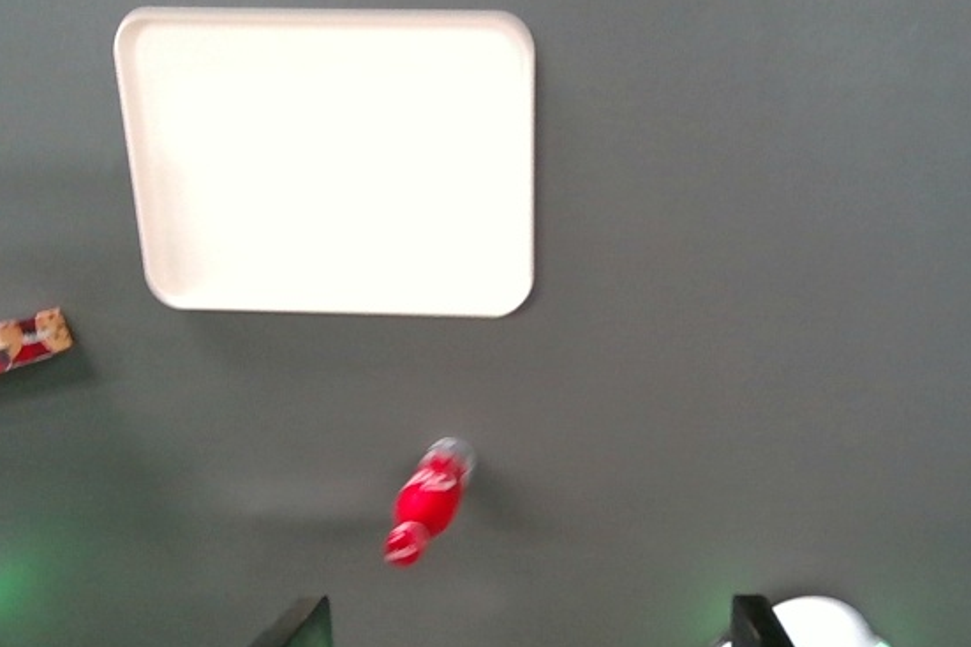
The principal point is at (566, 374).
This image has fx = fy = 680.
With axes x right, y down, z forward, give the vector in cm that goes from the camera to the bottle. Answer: (-12.6, 11.5, 61.5)
